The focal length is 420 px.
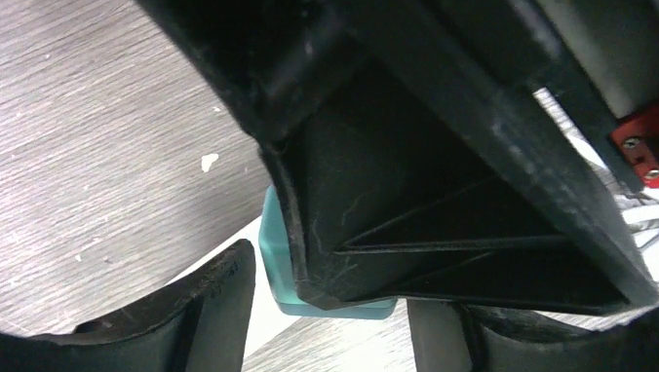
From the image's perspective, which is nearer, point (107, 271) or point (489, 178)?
point (489, 178)

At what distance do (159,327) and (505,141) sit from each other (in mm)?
63

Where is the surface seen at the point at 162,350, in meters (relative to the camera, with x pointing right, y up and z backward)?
(-0.027, -0.027, -0.068)

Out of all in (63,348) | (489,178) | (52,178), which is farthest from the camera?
(52,178)

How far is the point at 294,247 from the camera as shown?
0.294 ft

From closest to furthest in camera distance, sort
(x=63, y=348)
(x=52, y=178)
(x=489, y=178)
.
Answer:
(x=63, y=348) < (x=489, y=178) < (x=52, y=178)

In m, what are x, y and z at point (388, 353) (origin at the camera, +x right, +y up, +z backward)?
(0.032, -0.091, -0.223)

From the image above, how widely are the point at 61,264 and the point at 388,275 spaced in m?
0.193

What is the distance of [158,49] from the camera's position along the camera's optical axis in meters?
0.219

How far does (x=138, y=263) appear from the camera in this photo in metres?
0.216

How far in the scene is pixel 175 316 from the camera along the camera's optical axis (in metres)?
0.080

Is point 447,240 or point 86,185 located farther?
point 86,185

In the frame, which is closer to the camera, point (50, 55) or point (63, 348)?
point (63, 348)

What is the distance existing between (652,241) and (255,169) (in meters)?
0.209

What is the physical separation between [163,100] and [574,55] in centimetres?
20.6

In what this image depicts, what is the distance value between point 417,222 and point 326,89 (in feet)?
0.120

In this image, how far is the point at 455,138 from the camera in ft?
0.198

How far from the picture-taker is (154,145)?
0.715 ft

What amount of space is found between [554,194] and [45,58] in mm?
247

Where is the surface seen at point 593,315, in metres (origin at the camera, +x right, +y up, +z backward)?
(0.043, -0.021, -0.067)

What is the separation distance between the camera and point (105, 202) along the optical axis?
8.51 inches

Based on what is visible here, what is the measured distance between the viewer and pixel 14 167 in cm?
21.4

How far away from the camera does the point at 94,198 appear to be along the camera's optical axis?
216mm
